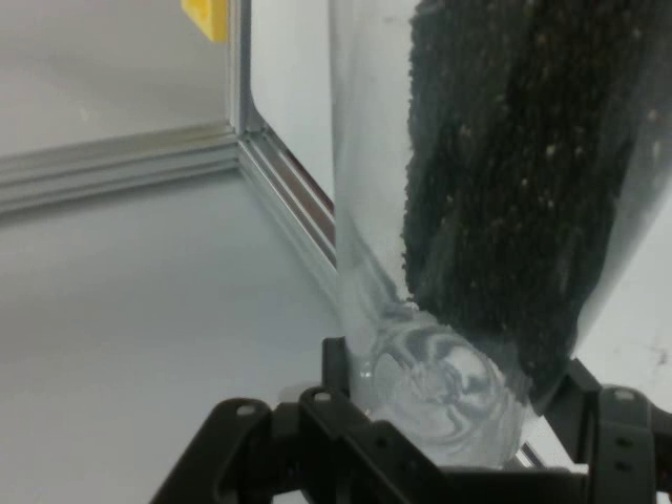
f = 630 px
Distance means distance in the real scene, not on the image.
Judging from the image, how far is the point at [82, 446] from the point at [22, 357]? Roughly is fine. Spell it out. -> Fourteen centimetres
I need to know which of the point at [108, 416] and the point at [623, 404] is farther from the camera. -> The point at [108, 416]
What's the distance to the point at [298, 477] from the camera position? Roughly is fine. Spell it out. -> Fourteen centimetres
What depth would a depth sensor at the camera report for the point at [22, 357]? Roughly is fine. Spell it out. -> Seventy centimetres
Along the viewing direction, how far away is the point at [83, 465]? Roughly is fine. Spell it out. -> Sixty-one centimetres
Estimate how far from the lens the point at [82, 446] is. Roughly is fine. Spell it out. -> Sixty-three centimetres
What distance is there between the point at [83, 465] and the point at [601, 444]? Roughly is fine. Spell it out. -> Sixty centimetres
